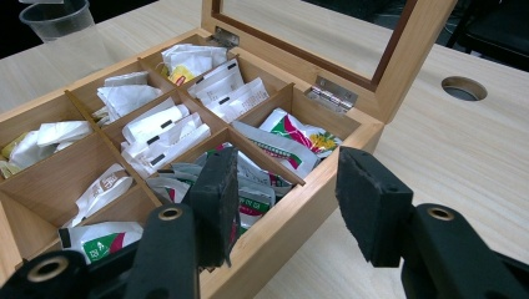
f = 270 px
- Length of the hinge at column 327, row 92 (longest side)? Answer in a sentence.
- From one end to the other, the hinge at column 327, row 92 is roughly 1.4 inches.
